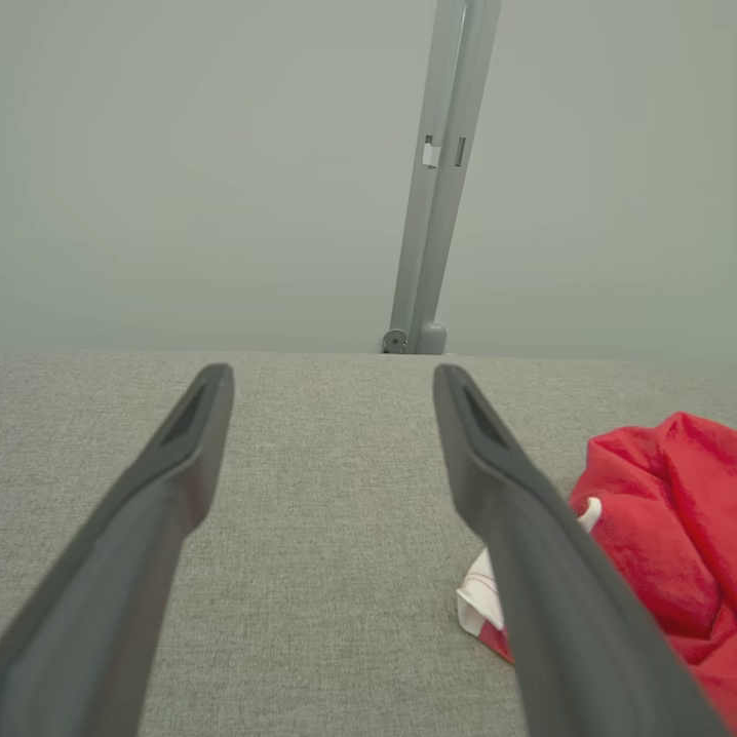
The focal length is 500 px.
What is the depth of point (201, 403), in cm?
9.3
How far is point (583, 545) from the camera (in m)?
0.07
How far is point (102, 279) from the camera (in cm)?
66.0
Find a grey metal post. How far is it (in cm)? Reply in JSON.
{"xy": [437, 173], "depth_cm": 63.3}
